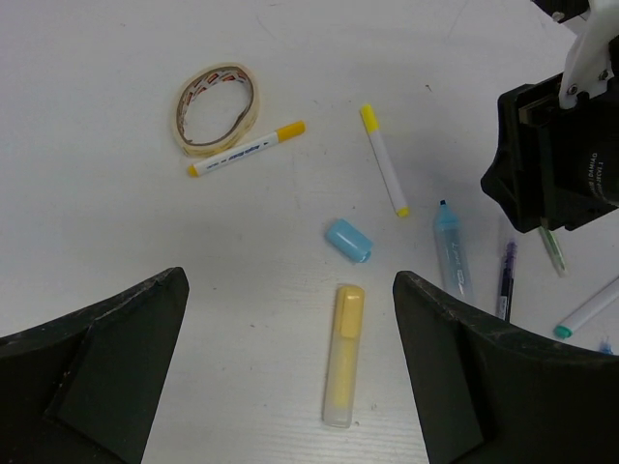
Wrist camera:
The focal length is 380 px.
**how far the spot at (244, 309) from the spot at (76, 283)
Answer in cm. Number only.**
15.1

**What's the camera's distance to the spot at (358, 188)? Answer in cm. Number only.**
37.6

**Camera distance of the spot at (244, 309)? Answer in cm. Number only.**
33.9

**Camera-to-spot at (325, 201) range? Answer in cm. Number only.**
37.0

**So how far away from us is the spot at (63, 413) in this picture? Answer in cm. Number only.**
7.5

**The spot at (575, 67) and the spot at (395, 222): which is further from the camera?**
spot at (395, 222)

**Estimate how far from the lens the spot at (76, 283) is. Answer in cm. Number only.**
33.5

